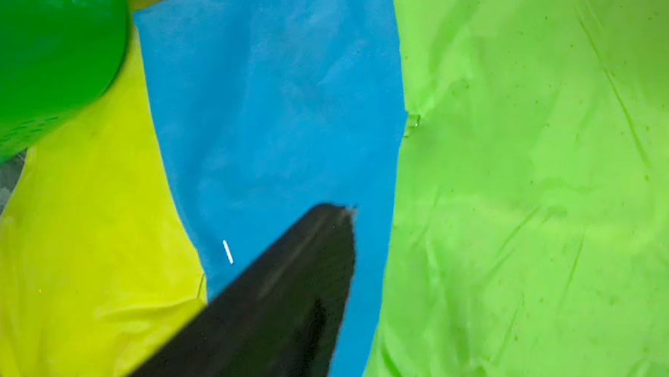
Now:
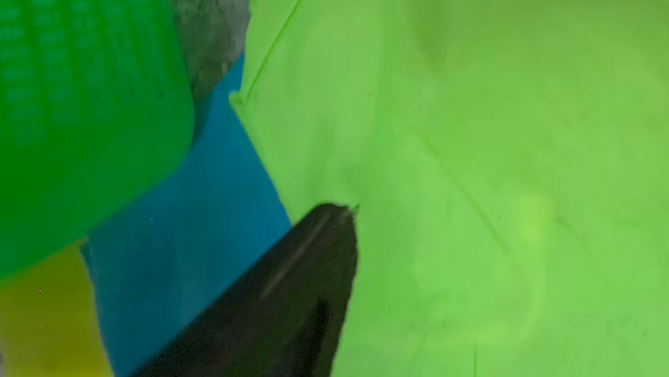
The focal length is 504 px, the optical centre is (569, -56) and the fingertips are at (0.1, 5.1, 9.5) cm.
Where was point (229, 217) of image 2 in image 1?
[311, 58]
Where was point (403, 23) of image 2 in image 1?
out of view
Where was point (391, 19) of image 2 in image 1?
out of view
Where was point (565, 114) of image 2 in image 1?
out of view
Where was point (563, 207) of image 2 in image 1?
out of view
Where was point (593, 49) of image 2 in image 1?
out of view
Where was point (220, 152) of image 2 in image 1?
out of view
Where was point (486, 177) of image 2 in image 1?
[642, 87]
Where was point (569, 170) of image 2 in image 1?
out of view
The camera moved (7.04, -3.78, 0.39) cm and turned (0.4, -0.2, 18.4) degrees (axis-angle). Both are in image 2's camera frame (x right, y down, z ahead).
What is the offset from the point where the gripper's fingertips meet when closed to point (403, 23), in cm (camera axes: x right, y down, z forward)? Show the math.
Match in image 1: out of view, so can't triangulate
Depth ≈ 19.2 cm
Right of the camera ≈ -6.3 cm
Down from the camera ≈ 2.8 cm
Offset = (right, down, depth) - fingertips = (-6.3, 2.8, 19.2) - (0.1, 5.1, 9.5) = (-6.4, -2.3, 9.7) cm
Would closing now pinch that exact spot? no
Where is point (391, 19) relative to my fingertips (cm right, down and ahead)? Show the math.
Match in image 1: out of view, so can't triangulate
Depth ≈ 19.3 cm
Right of the camera ≈ -6.8 cm
Down from the camera ≈ 2.7 cm
Offset = (right, down, depth) - fingertips = (-6.8, 2.7, 19.3) - (0.1, 5.1, 9.5) = (-6.9, -2.4, 9.8) cm
Would closing now pinch that exact spot? no
